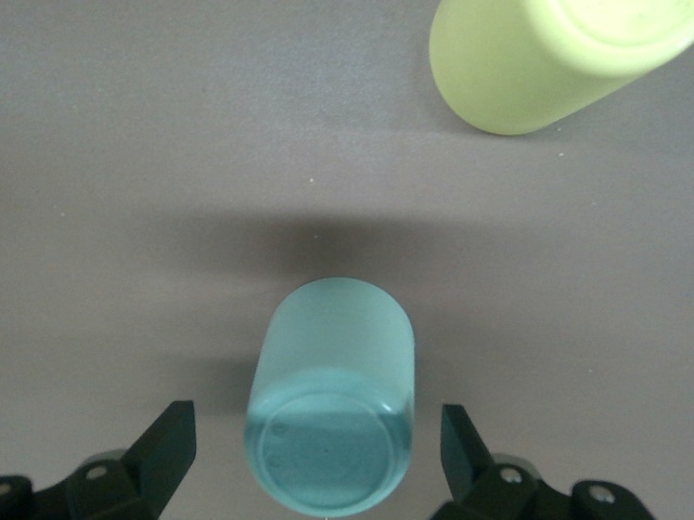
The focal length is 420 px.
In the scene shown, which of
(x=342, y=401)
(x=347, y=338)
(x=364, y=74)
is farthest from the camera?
(x=364, y=74)

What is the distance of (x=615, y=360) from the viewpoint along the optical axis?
0.701ft

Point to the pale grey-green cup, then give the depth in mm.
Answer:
(331,417), 126 mm

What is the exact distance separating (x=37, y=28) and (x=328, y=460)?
218 millimetres

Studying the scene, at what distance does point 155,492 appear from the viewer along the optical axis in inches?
4.69

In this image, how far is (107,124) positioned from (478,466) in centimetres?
20.6

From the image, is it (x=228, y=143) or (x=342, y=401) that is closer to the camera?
(x=342, y=401)

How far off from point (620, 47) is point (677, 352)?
0.175m

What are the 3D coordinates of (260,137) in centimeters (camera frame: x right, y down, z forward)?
(-4.1, -5.8, 19.3)

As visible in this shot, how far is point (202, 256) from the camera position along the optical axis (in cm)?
20.5

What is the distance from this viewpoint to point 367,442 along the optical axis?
12.9 cm

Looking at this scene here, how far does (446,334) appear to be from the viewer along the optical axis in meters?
0.212

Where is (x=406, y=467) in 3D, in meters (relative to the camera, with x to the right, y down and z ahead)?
(0.018, 0.067, 0.135)

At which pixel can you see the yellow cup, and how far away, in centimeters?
[553,60], 11.5 centimeters

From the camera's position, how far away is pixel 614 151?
0.631ft

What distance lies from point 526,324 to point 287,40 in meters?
0.176

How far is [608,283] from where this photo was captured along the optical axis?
8.08 inches

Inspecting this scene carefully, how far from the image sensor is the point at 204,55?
0.186m

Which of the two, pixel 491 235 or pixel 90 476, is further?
pixel 491 235
